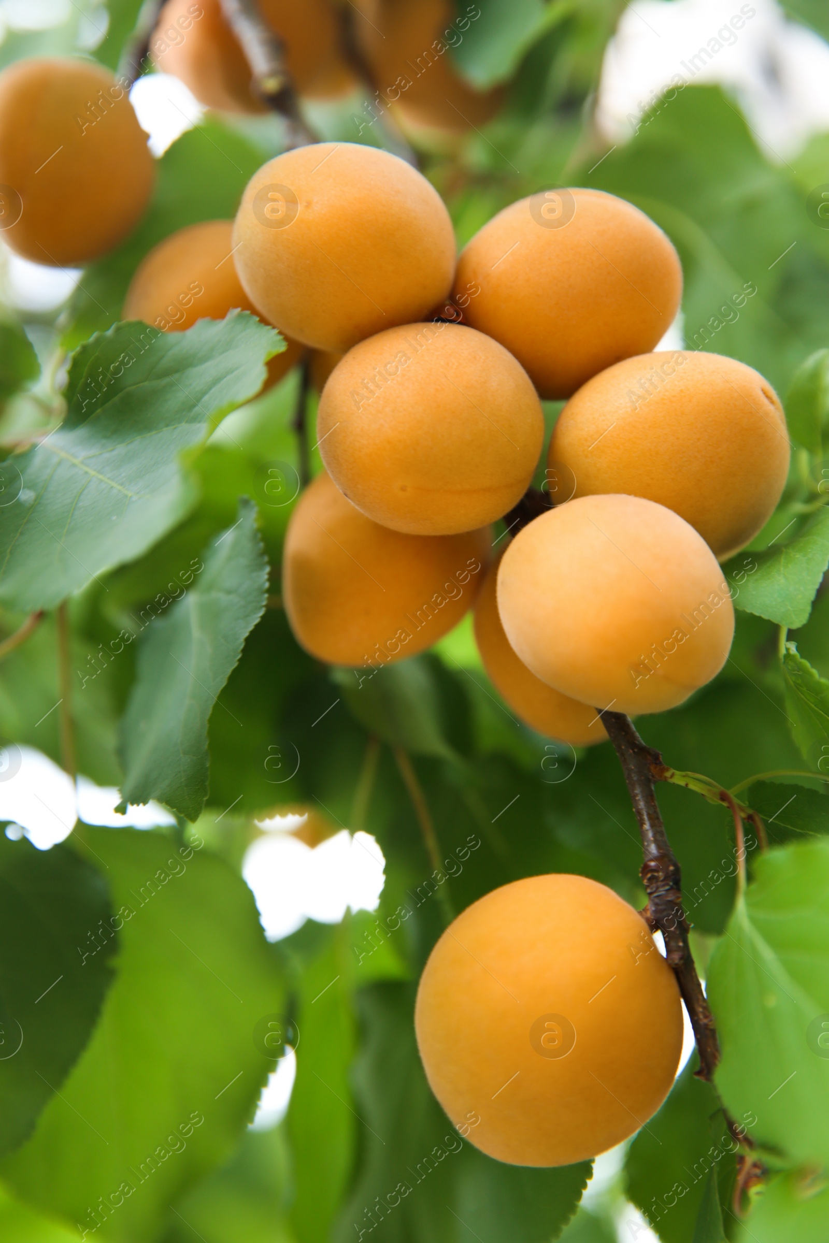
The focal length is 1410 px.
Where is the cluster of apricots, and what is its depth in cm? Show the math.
Location: (544, 598)
Edge pixels: (418, 173), (597, 1150)
Size in the image = sqrt((597 - 418)^2 + (1150 - 173)^2) = 993 px
Actual size: about 16.8 cm
Distance from the camera = focal length * actual size / size in the image = 1410 * 16.8 / 993 = 23.9 cm
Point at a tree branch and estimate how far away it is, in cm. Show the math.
Location: (664, 880)
Edge pixels: (619, 712), (709, 1078)
Size in the image = sqrt((709 - 619)^2 + (1078 - 712)^2) = 377 px
Actual size: about 6.1 cm
Distance from the camera = focal length * actual size / size in the image = 1410 * 6.1 / 377 = 22.8 cm
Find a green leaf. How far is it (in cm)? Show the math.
Location: (191, 670)
Edge pixels: (144, 802), (251, 501)
Size in the image = sqrt((251 - 144)^2 + (802 - 501)^2) = 319 px
Actual size: about 6.0 cm
Distance from the camera = focal length * actual size / size in the image = 1410 * 6.0 / 319 = 26.5 cm
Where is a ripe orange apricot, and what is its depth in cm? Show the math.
Location: (549, 1022)
Edge pixels: (547, 1164), (549, 875)
Size in the image = sqrt((549 - 547)^2 + (1164 - 875)^2) = 289 px
Actual size: about 4.6 cm
Distance from the camera = focal length * actual size / size in the image = 1410 * 4.6 / 289 = 22.4 cm
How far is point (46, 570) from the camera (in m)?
0.244
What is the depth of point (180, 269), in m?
0.299
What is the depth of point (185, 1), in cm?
36.0
